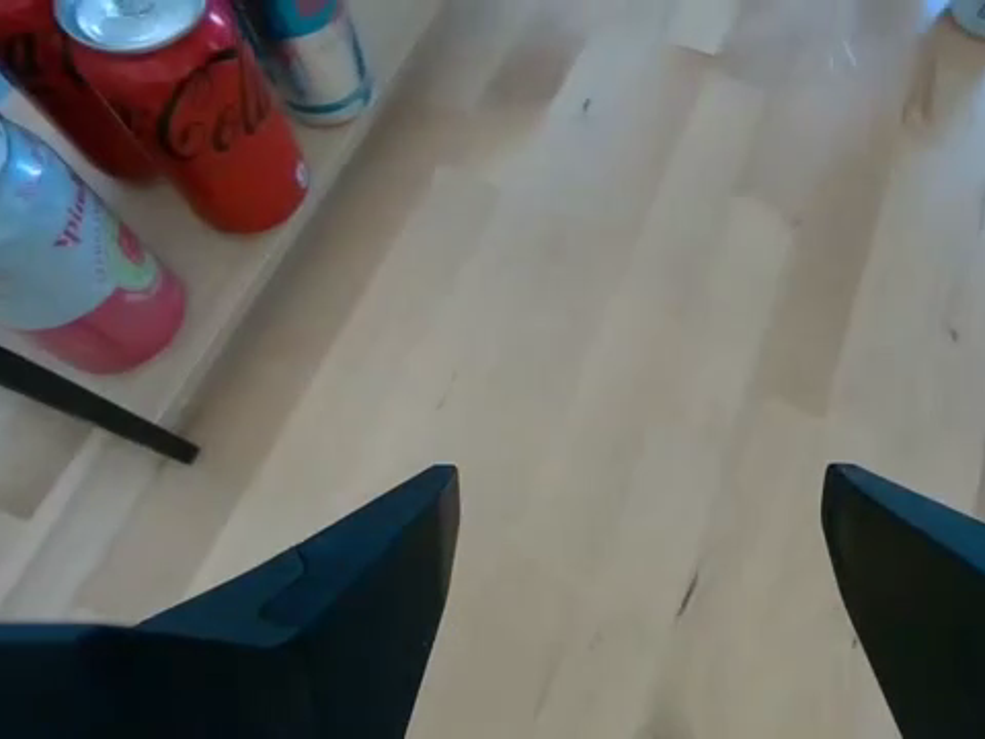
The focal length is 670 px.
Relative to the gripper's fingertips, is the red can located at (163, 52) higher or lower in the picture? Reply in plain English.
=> The red can located at (163, 52) is higher in the picture.
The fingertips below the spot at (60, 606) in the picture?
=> No.
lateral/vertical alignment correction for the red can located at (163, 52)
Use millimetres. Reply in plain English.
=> You point straight at the red can located at (163, 52) after moving 168 millimetres to the left and 86 millimetres up.
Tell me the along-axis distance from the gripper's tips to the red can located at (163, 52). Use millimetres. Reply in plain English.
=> Counting only the direction the gripper points, the red can located at (163, 52) is ahead of the jaw tips by 183 millimetres.
